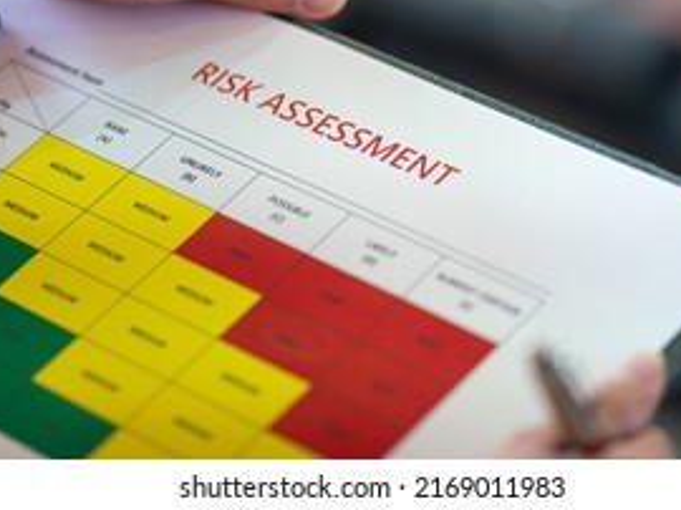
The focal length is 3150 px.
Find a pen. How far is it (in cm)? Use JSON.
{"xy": [566, 397], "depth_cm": 105.6}
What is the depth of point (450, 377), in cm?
109.1
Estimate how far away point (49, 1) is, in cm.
127.1
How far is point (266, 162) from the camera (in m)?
1.180
